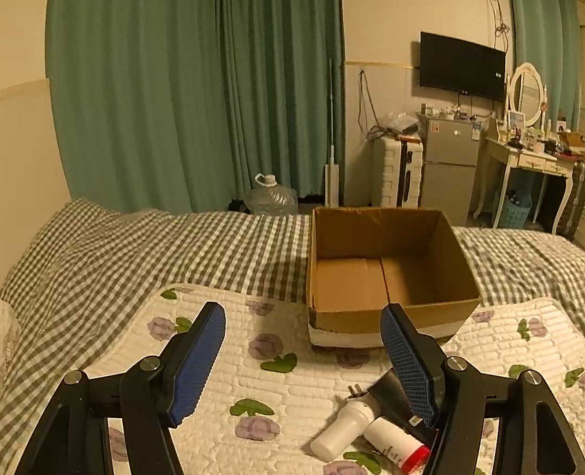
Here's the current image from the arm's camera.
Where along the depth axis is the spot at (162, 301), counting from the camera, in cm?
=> 42.1
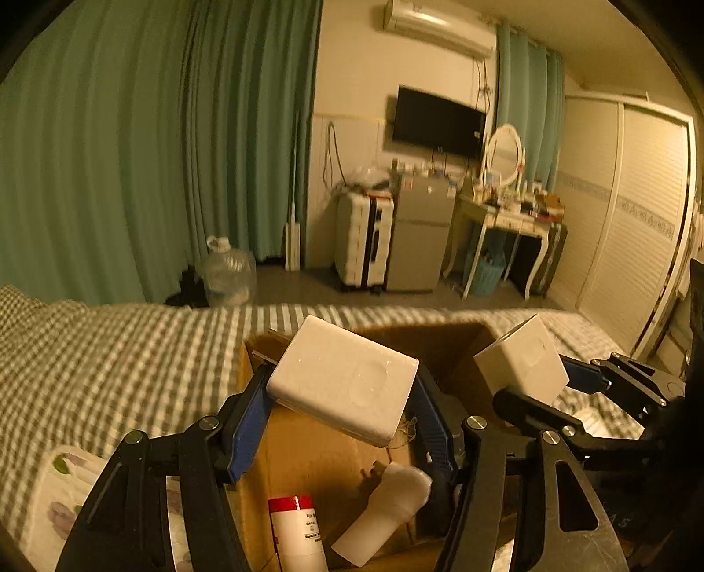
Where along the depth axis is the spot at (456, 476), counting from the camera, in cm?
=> 6.3
